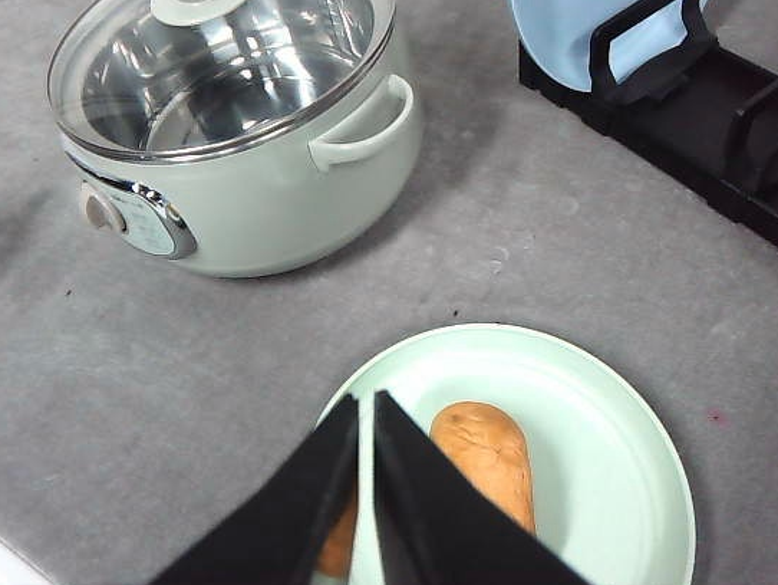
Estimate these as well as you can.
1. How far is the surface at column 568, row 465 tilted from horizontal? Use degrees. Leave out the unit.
1
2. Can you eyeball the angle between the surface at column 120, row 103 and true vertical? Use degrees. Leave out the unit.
13
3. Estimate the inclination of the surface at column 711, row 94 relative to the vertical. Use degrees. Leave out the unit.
90
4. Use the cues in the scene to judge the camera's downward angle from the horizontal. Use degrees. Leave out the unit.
56
